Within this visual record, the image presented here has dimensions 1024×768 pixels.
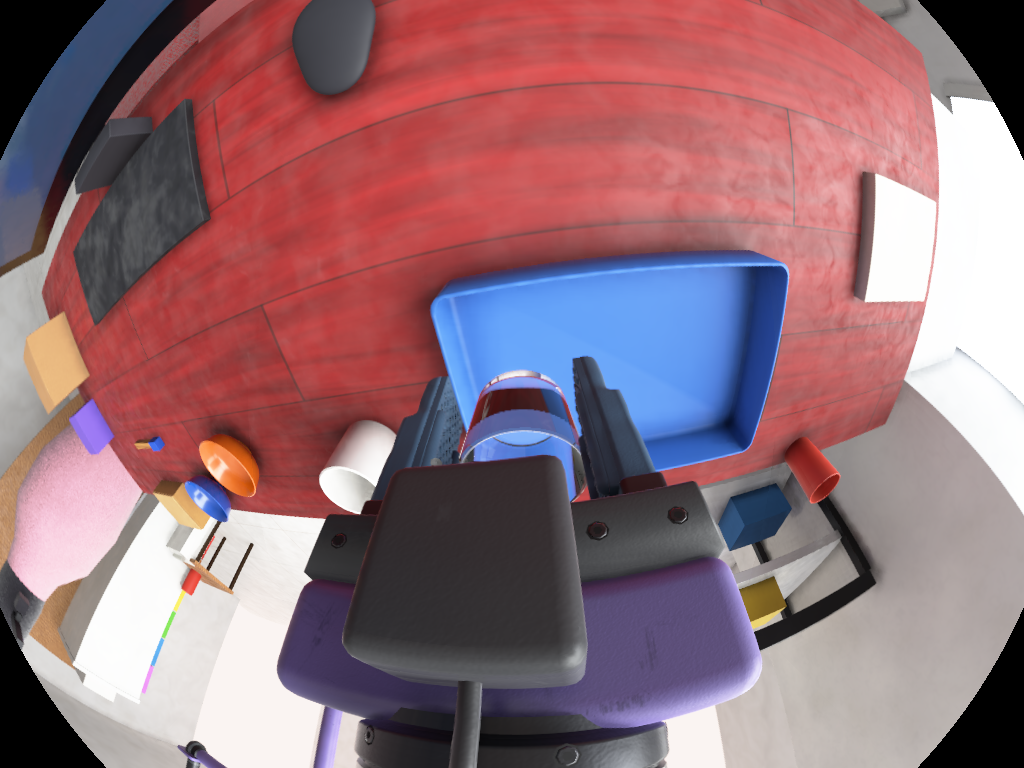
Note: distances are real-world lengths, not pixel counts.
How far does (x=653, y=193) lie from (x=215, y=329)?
55.5cm

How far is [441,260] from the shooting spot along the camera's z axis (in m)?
0.30

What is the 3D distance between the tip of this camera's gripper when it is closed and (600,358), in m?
0.22

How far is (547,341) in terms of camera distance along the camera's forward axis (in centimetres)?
34.1

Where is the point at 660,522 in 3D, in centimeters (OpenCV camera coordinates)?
(3.1, 2.9, 6.1)

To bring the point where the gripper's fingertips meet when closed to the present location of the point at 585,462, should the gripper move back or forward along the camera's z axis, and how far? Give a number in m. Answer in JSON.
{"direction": "back", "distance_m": 0.034}

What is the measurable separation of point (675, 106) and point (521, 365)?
0.31 metres

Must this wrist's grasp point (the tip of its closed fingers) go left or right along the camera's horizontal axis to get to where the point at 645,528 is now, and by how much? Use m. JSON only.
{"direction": "right", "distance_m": 0.026}

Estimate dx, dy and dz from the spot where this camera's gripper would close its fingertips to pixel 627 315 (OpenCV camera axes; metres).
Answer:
(0.116, -0.073, 0.166)

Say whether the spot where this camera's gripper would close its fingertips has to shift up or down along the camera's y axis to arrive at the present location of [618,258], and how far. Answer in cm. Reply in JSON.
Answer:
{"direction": "up", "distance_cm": 11.6}

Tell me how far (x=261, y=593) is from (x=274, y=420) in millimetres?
4923

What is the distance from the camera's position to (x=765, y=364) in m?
0.30

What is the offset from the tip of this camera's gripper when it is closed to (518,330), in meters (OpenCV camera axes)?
(0.005, -0.057, 0.177)

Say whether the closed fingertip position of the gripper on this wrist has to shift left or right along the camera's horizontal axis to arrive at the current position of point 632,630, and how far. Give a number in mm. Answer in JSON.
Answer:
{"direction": "right", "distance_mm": 19}

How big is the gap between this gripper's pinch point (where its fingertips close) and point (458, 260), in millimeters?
194

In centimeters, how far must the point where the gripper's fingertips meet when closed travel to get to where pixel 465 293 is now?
13.1

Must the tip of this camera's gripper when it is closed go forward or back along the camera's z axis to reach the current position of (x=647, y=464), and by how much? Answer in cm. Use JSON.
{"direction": "back", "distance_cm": 7.1}

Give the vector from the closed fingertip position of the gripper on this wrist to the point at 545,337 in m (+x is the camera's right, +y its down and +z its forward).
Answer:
(0.033, -0.051, 0.180)

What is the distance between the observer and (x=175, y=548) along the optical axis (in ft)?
4.72

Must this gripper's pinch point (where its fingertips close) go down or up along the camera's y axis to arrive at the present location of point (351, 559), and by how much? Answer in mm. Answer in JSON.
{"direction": "down", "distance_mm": 37}
